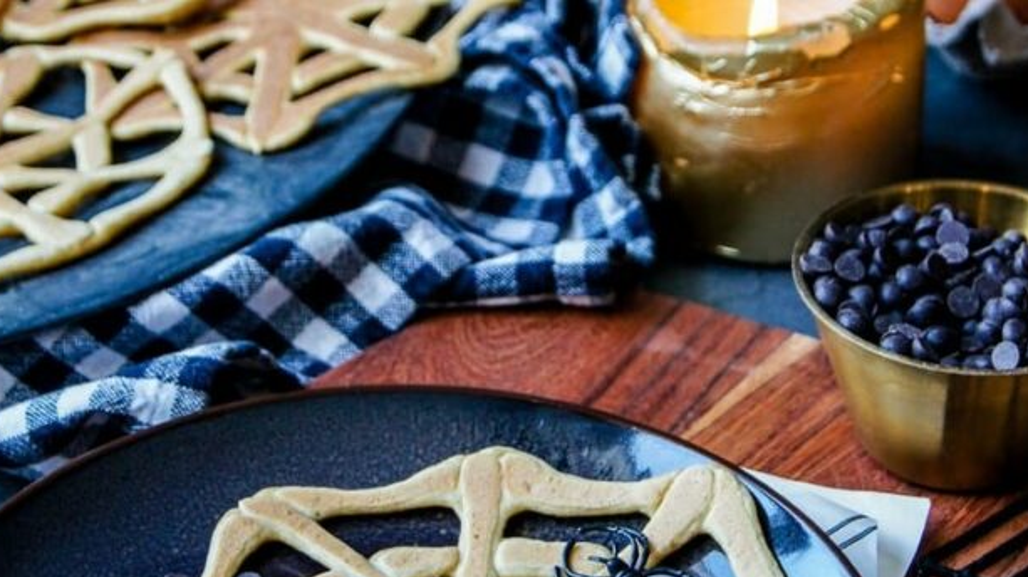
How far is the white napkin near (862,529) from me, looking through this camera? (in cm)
66

